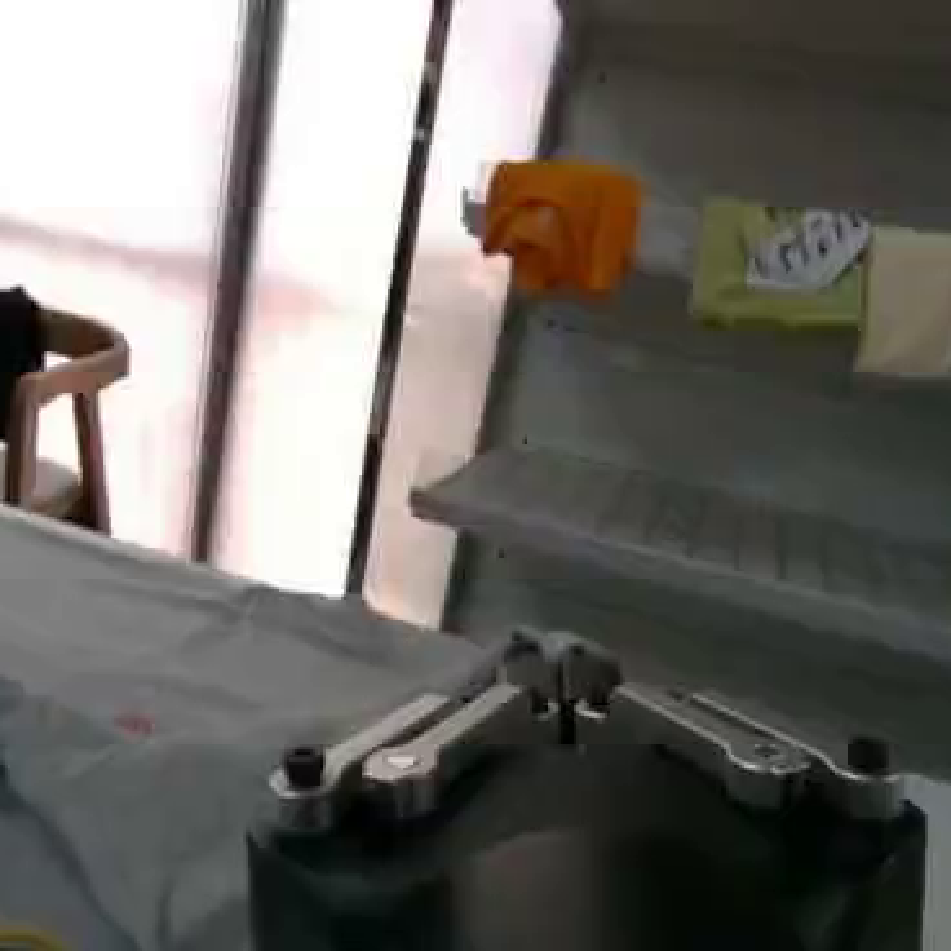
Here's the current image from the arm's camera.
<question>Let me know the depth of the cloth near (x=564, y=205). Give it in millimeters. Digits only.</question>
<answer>985</answer>
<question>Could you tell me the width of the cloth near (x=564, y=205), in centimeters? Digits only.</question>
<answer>17.8</answer>
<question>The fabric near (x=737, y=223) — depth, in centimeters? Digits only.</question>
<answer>96.2</answer>
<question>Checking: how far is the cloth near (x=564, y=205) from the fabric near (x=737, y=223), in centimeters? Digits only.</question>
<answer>19.8</answer>
